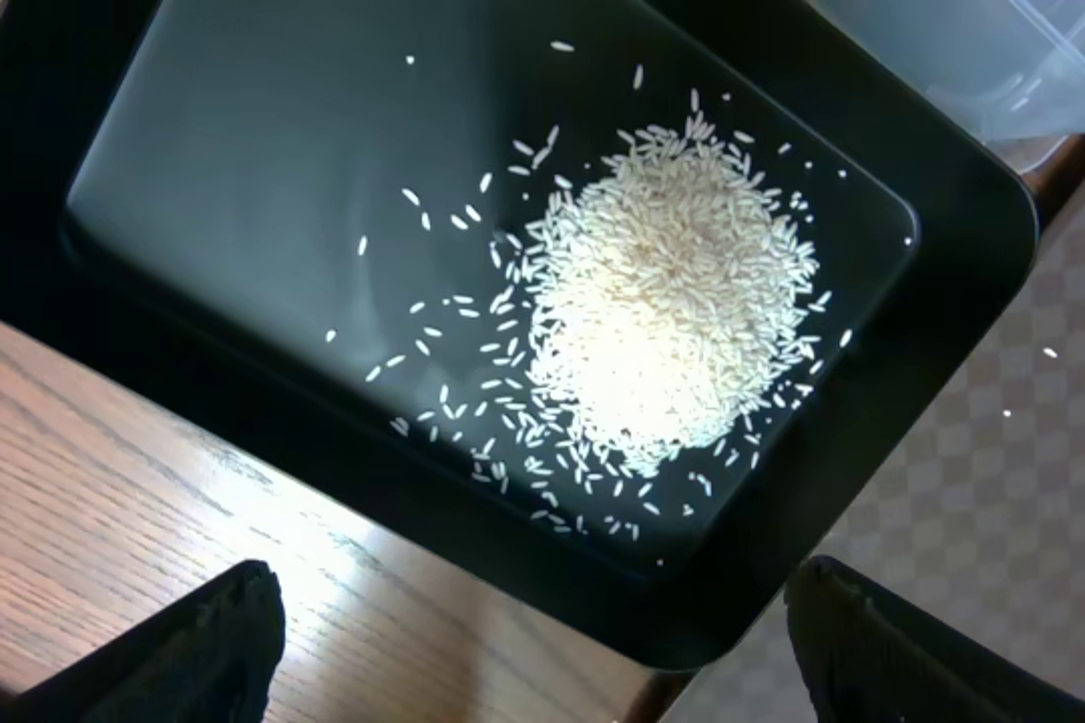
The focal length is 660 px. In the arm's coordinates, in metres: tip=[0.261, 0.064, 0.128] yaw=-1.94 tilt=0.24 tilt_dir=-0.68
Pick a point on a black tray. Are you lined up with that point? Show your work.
Black tray: at (145, 121)
Going straight down, the gripper lands at: (500, 373)
Error right in the image ≈ -0.110 m
Error up in the image ≈ 0.081 m
Image right, in the arm's axes = (cos(yaw), sin(yaw)) = (cos(-1.94), sin(-1.94)) = (-0.361, -0.933)
Image up, in the arm's axes = (-sin(yaw), cos(yaw)) = (0.933, -0.361)
Move = error right * image right + error up * image up = -0.110 * (-0.361, -0.933) + 0.081 * (0.933, -0.361) = (0.115, 0.073) m
New position = tip + move = (0.261, 0.064) + (0.115, 0.073) = (0.376, 0.137) m
Distance to move = sqrt(0.115^2 + 0.073^2) = 0.136 m
Lined up (within 0.02 m)? 0.136 >= 0.02, so no
